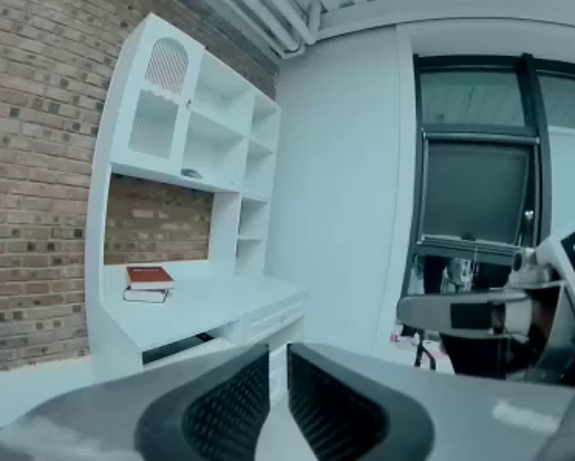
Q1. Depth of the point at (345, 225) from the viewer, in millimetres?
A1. Estimated at 1540 mm.

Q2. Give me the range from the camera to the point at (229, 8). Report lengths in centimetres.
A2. It's about 123.4 cm away.

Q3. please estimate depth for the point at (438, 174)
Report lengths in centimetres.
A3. Roughly 150.3 cm from the viewpoint.

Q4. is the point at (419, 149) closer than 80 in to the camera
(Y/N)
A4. Y.

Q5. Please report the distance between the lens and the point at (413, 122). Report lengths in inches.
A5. The point at (413, 122) sits about 52.4 in away.

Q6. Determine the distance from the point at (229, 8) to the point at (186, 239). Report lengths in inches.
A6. Looks like 64.9 in.

